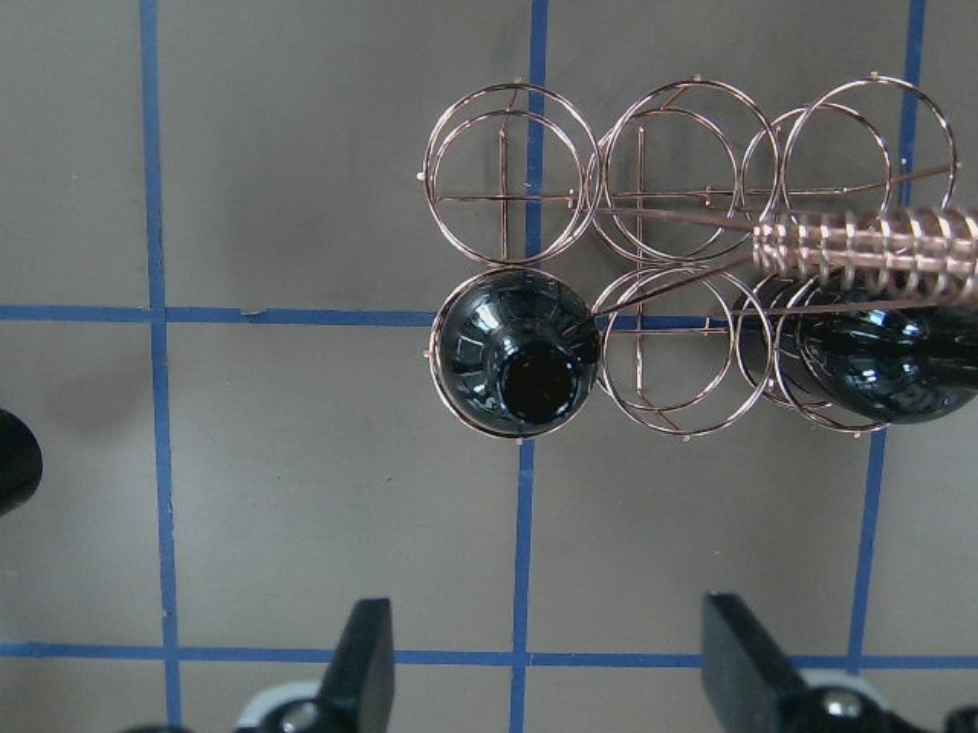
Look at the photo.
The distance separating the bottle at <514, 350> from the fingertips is eight centimetres.
